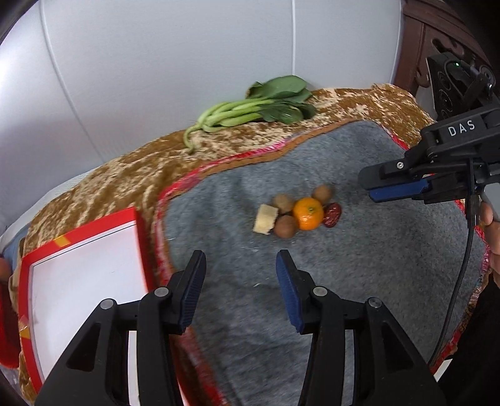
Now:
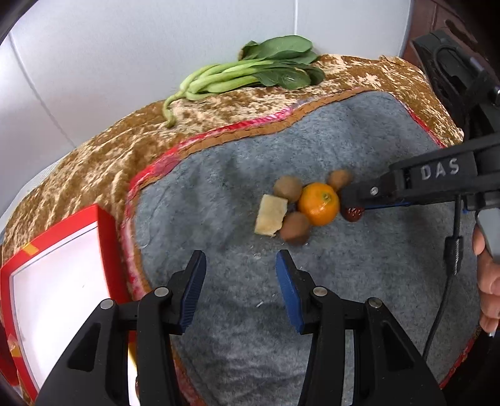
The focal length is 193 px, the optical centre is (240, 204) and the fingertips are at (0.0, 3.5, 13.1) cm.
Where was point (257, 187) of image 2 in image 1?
[257, 201]
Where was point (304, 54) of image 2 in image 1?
[299, 93]
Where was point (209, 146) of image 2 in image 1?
[222, 170]
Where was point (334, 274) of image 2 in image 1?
[314, 265]
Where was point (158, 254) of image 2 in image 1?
[183, 245]
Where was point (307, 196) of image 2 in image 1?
[298, 209]
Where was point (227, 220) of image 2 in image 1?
[234, 223]
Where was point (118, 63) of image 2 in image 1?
[148, 93]
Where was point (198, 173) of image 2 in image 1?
[214, 189]
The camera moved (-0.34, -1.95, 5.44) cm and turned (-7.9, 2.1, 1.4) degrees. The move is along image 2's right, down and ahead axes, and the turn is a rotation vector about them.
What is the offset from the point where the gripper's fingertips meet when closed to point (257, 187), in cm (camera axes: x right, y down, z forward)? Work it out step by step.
Match in image 1: (257, 201)
Lens distortion: small
With the camera's turn undone = (257, 201) rotated by (7.9, -2.1, -1.4) degrees = (250, 174)
Shift in y = 174 − 187 = -13 px
Pixels from centre = 174 − 204 = -30 px
Depth = (focal length × move down − pixels from centre × move ahead) / shift = (193 × (-1.95) − (-30) × 5.44) / (-13) = (-376.35 − (-163.2)) / (-13) = -213.15 / (-13) = 16.4 cm
Right of the camera = (x − centre x) × depth / focal length = (257 − 240) × 16.4 / 193 = 1.4 cm
Down from the camera = (y − centre y) × depth / focal length = (187 − 204) × 16.4 / 193 = -1.4 cm
Offset = (right, down, depth) − fingertips = (1.4, -1.4, 16.4) − (0.0, 3.5, 13.1) = (1.4, -4.9, 3.3) cm
Would the fingertips close on that exact spot? no
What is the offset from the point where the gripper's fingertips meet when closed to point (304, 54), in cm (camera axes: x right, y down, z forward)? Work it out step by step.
Match in image 1: (299, 93)
Lens distortion: too large to triangulate
Depth by eye ≈ 18.1 cm
Right of the camera ≈ 8.2 cm
Down from the camera ≈ -19.1 cm
Offset = (right, down, depth) − fingertips = (8.2, -19.1, 18.1) − (0.0, 3.5, 13.1) = (8.2, -22.6, 5.0) cm
Would the fingertips close on that exact spot? no
